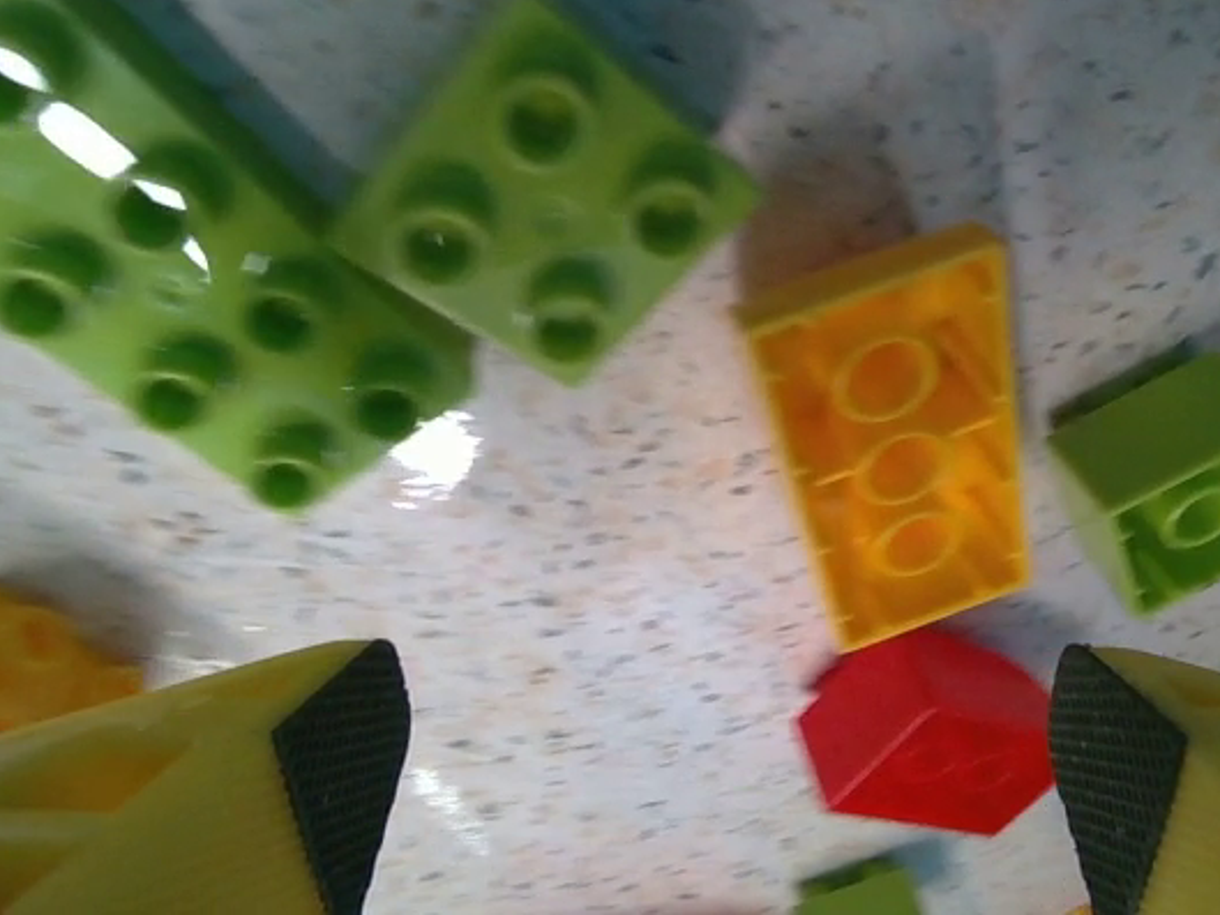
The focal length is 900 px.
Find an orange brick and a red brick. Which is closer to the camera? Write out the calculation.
Orange brick: pixel (889, 443), depth ≈ 11.7 cm
Red brick: pixel (923, 731), depth ≈ 15.6 cm
Depths: 11.7 < 15.6
Closer: orange brick
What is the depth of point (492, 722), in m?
0.16
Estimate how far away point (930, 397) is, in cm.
11.5
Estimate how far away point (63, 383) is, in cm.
10.9
